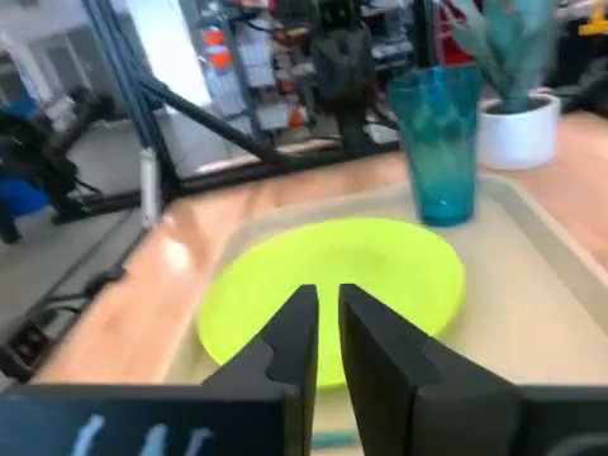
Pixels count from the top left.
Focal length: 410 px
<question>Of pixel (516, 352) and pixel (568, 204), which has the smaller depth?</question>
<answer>pixel (516, 352)</answer>
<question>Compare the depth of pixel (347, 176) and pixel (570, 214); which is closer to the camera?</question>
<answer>pixel (570, 214)</answer>
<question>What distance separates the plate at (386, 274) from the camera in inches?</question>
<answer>14.8 in</answer>
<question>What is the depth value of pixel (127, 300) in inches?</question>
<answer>17.7 in</answer>
